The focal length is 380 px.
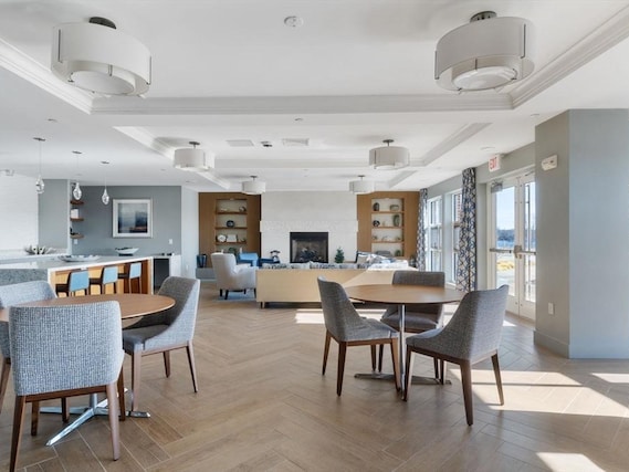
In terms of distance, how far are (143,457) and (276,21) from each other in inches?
105

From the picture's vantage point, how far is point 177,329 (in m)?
2.75

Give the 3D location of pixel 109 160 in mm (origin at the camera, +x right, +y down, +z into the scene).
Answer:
(-3269, -1201, 5889)

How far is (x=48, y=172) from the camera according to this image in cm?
699

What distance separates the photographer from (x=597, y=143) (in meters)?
3.77

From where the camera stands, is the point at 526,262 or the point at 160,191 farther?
the point at 160,191

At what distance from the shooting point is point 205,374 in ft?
10.5

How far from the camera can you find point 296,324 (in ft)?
16.4

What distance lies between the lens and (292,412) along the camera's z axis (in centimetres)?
255

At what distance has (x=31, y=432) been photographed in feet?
7.30

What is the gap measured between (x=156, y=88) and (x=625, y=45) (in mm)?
3547

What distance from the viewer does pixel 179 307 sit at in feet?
9.86

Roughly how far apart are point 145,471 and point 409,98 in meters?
3.54

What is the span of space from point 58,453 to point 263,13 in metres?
2.80

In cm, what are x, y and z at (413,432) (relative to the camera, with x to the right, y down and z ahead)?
(60, 120, 231)

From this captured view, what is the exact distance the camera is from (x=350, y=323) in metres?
2.79

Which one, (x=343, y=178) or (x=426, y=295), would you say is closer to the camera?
(x=426, y=295)

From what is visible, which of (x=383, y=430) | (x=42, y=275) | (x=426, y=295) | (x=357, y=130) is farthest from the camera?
(x=357, y=130)

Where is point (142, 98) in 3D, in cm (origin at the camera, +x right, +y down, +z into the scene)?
(-167, -133, 358)

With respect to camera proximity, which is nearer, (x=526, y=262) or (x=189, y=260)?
(x=526, y=262)

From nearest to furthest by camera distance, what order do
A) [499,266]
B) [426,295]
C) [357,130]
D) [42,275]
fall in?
[426,295] → [42,275] → [357,130] → [499,266]

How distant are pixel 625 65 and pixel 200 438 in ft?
12.6

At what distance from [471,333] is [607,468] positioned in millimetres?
894
